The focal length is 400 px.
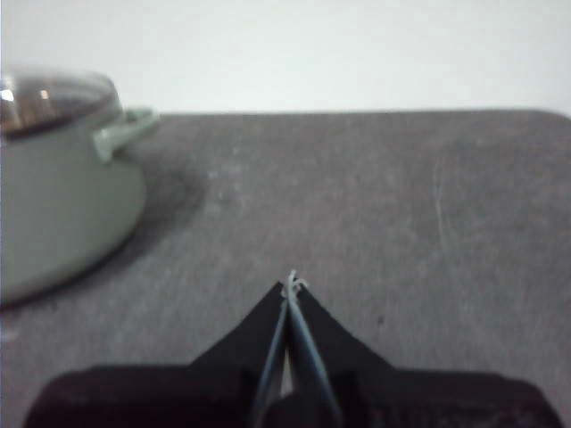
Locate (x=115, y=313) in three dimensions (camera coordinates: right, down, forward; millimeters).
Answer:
(-134, 76, 305)

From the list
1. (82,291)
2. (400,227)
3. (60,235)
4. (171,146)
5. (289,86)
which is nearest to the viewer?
(60,235)

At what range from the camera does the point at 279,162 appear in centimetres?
54.3

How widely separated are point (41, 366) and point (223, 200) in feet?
0.79

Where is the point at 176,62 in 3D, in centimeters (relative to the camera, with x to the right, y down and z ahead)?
(-20.2, -26.0, 70.1)

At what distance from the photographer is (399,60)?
67.6 centimetres

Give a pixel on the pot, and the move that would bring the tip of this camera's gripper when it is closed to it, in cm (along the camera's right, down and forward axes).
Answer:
(53, 205), offset (-16.8, -3.1, 15.1)

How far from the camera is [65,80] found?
1.326ft

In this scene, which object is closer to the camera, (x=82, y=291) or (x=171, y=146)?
(x=82, y=291)

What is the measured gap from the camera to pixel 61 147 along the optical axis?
0.28 m

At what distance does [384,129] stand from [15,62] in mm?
658

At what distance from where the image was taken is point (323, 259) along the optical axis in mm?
356

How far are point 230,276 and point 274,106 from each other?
18.21 inches

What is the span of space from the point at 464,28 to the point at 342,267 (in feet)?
1.68

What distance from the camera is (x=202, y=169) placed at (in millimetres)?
530

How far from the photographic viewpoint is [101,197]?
0.32 meters

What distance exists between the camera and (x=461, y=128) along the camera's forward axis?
63.2 cm
